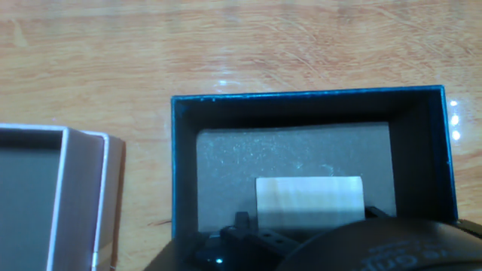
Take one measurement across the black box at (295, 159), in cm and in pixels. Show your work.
True size ≈ 14.6 cm
Opposite edges: (172, 167), (449, 151)
Size in pixels = √((449 − 172)² + (167 − 151)²) = 277 px
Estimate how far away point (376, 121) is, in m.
0.250
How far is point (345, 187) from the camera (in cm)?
18.4
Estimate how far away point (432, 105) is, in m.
0.190
